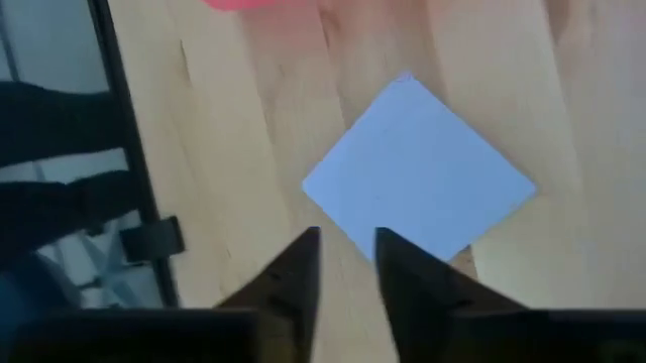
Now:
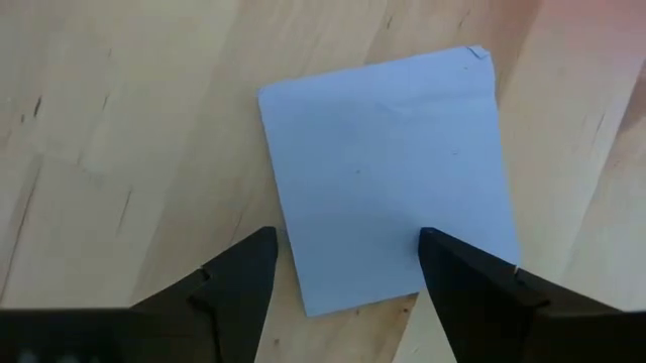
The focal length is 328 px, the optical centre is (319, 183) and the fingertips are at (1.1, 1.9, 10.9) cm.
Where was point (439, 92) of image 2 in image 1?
[397, 116]
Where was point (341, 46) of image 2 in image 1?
[328, 127]
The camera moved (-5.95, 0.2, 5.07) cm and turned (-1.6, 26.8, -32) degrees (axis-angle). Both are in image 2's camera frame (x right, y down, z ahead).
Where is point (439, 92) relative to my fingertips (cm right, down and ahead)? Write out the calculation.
Same point in image 1: (397, 116)
Lens distortion: small
Without the rotation = (397, 116) rotated by (1.6, -26.8, 32) degrees = (275, 117)
Shift in x = 275 - 439 = -164 px
Pixels from centre = 275 - 319 = -44 px
Depth = (focal length * move right - pixels from centre * move ahead) / shift = (328 * (-5.95) - (-44) * 5.07) / (-164) = (-1951.6 - (-223.08)) / (-164) = -1728.52 / (-164) = 10.5 cm
Right of the camera = (x - centre x) * depth / focal length = (439 - 319) * 10.5 / 328 = 3.8 cm
Down from the camera = (y - centre y) * depth / focal length = (92 - 183) * 10.5 / 328 = -2.9 cm
Offset = (right, down, depth) - fingertips = (3.8, -2.9, 10.5) - (1.1, 1.9, 10.9) = (2.7, -4.8, -0.4) cm
Between the fingers? no
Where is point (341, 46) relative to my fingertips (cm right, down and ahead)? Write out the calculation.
Same point in image 1: (328, 127)
Lens distortion: small
Without the rotation = (328, 127) rotated by (1.6, -26.8, 32) degrees = (208, 83)
Shift in x = 208 - 341 = -133 px
Pixels from centre = 208 - 319 = -111 px
Depth = (focal length * move right - pixels from centre * move ahead) / shift = (328 * (-5.95) - (-111) * 5.07) / (-133) = (-1951.6 - (-562.77)) / (-133) = -1388.83 / (-133) = 10.4 cm
Right of the camera = (x - centre x) * depth / focal length = (341 - 319) * 10.4 / 328 = 0.7 cm
Down from the camera = (y - centre y) * depth / focal length = (46 - 183) * 10.4 / 328 = -4.3 cm
Offset = (right, down, depth) - fingertips = (0.7, -4.3, 10.4) - (1.1, 1.9, 10.9) = (-0.4, -6.2, -0.5) cm
Between the fingers? no
